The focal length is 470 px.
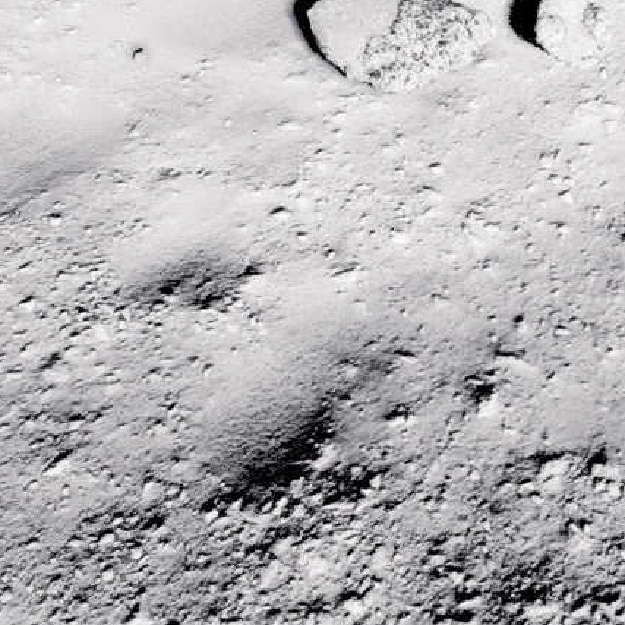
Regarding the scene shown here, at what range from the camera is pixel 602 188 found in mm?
2633

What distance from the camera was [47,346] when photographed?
2.33 meters

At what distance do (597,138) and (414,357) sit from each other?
1.89 meters

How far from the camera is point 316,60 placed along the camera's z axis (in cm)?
331

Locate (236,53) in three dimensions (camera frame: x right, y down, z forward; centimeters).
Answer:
(-48, -171, 343)

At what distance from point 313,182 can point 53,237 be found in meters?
1.42

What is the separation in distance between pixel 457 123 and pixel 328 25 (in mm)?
1004

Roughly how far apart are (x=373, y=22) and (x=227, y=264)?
5.91 feet

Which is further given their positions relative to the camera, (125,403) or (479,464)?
(125,403)

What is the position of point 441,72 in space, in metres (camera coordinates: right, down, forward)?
(0.81, -1.46, 3.00)

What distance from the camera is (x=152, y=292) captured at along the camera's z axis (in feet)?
8.04

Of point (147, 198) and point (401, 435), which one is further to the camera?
point (147, 198)

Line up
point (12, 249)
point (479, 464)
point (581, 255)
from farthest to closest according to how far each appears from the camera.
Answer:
point (12, 249) > point (581, 255) > point (479, 464)

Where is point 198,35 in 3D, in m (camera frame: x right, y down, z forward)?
(-0.75, -1.86, 3.55)

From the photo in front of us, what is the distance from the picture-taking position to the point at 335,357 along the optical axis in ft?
7.00

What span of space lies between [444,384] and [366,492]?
0.59 metres

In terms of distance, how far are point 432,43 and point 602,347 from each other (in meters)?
2.10

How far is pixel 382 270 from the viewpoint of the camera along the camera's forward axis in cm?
243

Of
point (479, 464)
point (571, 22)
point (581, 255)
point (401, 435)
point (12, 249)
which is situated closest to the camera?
point (479, 464)

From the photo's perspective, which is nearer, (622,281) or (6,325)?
(622,281)

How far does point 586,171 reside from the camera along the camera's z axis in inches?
106

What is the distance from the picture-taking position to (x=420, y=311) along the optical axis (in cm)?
226

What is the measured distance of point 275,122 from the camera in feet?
10.0
